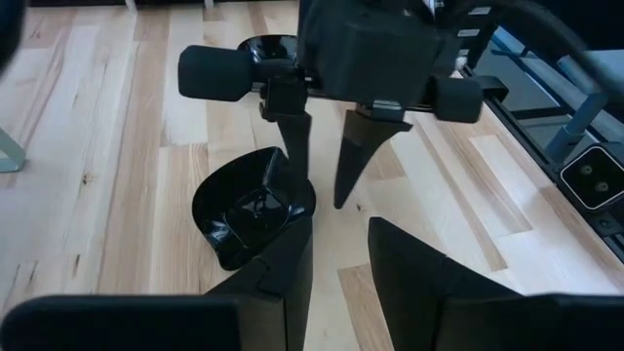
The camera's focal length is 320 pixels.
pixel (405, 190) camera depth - 285 millimeters
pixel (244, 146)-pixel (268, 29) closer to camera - pixel (244, 146)
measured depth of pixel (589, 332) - 36 millimeters
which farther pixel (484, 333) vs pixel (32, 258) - pixel (32, 258)
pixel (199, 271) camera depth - 225 millimeters
